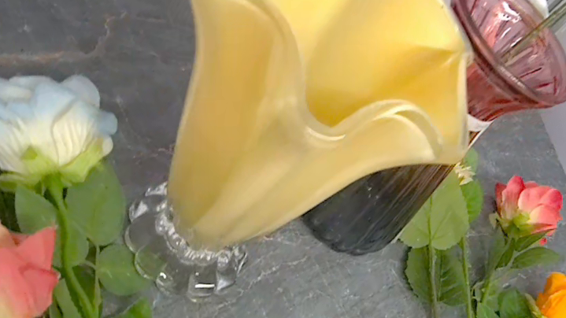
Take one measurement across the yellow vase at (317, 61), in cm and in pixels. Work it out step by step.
Physical span ≈ 12.3 cm
Opposite edges: (195, 57), (467, 66)
Apparent span = √((467 − 195)² + (66 − 57)²) = 272 px
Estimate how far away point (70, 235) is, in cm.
32.9
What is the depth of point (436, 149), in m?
0.229
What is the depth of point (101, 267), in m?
0.345
